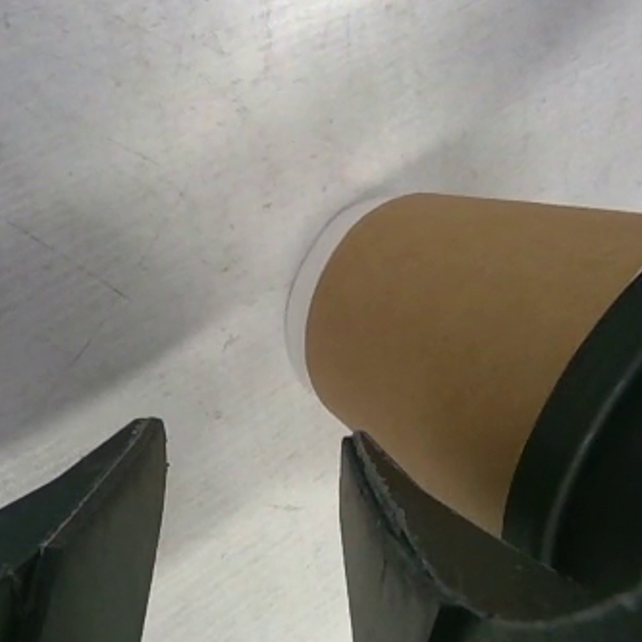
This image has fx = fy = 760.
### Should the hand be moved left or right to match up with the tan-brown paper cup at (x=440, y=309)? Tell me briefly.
To reach the tan-brown paper cup at (x=440, y=309), the hand has to go right.

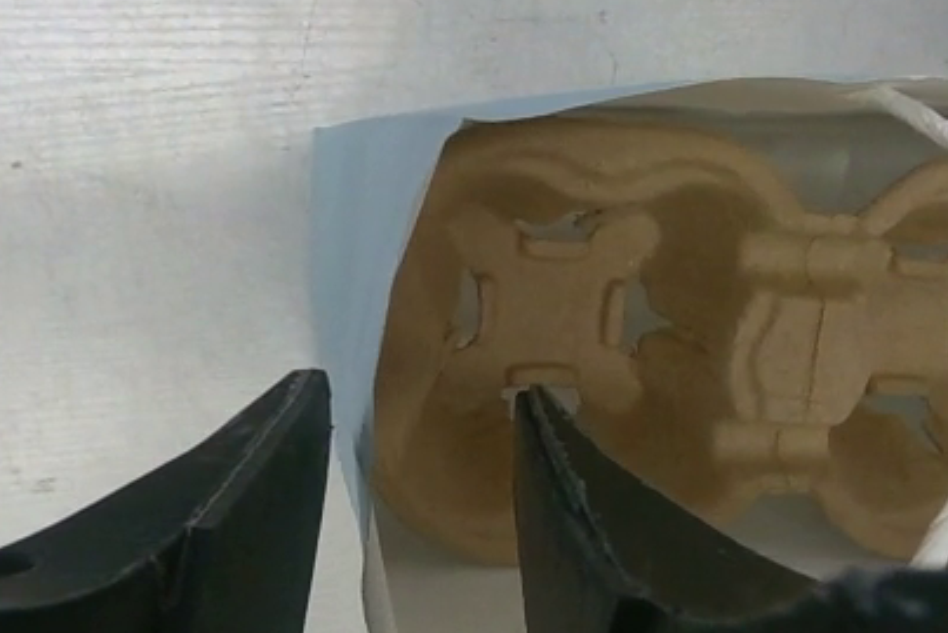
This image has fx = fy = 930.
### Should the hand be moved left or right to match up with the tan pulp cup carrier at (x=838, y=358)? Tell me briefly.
To reach the tan pulp cup carrier at (x=838, y=358), the hand has to go right.

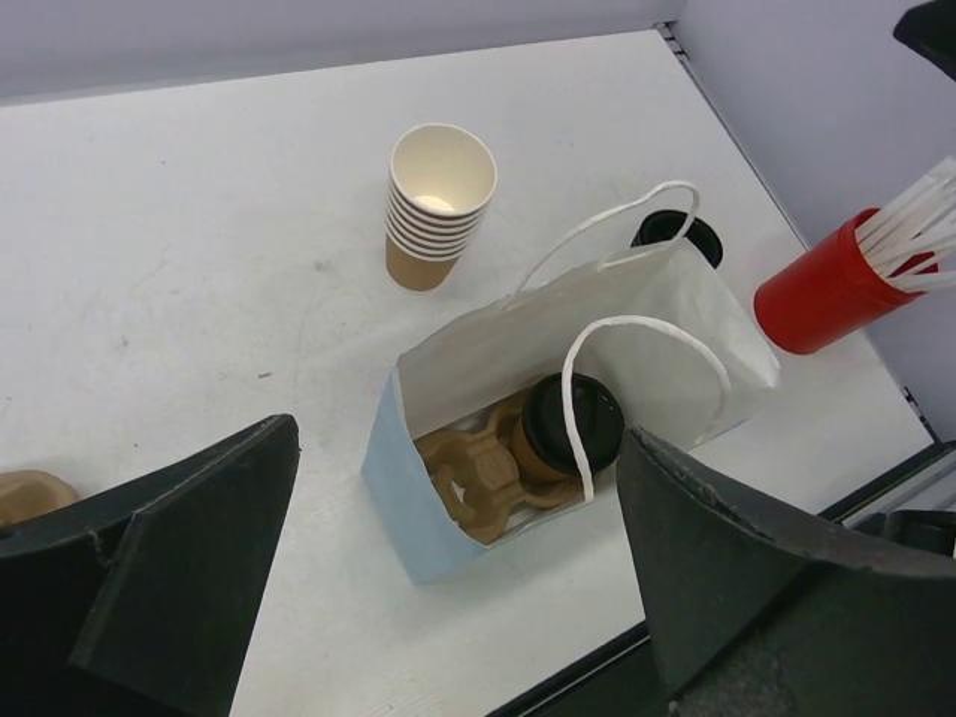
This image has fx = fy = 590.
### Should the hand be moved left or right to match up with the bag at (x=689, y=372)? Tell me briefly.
To reach the bag at (x=689, y=372), the hand has to go right.

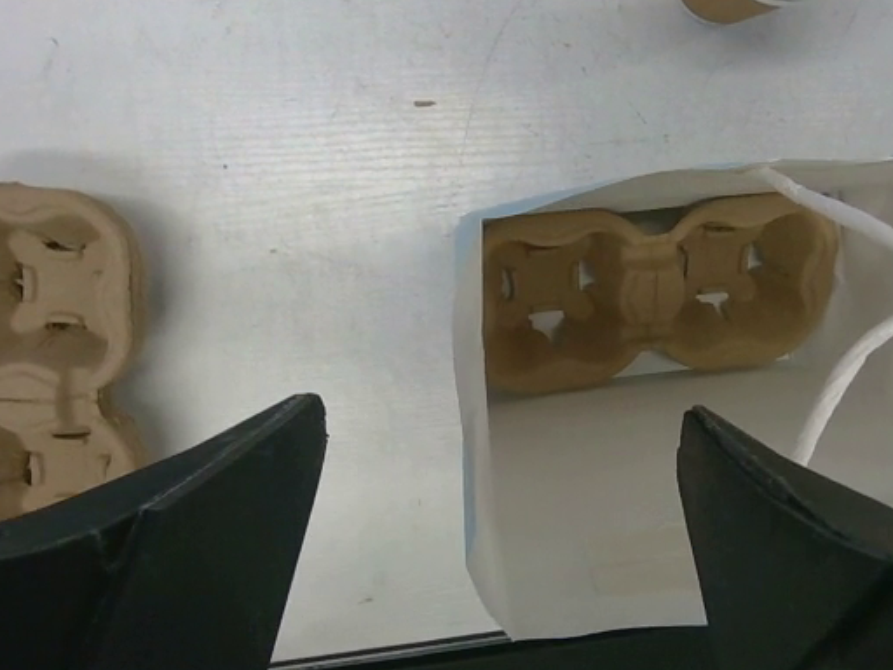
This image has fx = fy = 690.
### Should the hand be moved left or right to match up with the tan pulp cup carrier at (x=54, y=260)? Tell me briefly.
To reach the tan pulp cup carrier at (x=54, y=260), the hand has to go left.

